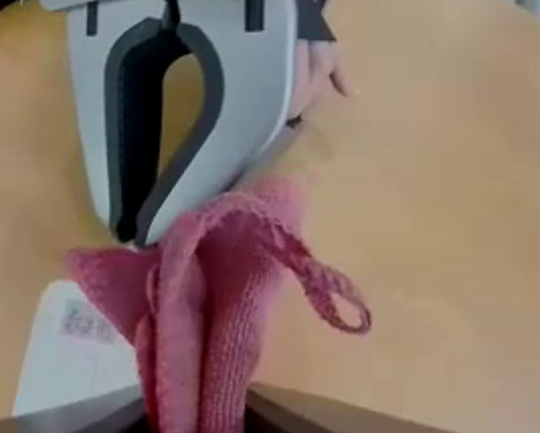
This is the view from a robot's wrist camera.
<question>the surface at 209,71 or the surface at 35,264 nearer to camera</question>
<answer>the surface at 209,71</answer>
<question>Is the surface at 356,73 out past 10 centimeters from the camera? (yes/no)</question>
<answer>yes</answer>
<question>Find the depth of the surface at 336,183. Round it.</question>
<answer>~17 centimeters</answer>
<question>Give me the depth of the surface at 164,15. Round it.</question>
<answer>~9 centimeters</answer>
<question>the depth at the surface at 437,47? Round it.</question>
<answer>~22 centimeters</answer>
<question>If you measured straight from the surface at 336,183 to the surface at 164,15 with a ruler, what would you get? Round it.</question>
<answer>~12 centimeters</answer>
